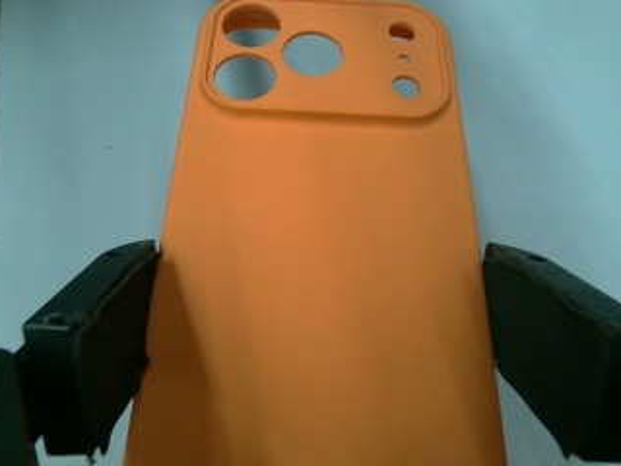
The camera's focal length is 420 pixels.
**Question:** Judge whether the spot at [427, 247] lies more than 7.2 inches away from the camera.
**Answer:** no

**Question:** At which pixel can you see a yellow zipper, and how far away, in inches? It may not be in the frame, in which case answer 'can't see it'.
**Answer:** can't see it

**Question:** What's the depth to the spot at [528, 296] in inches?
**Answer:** 2.8 inches

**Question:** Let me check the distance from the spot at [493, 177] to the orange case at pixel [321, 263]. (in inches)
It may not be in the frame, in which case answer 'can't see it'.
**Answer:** 5.5 inches

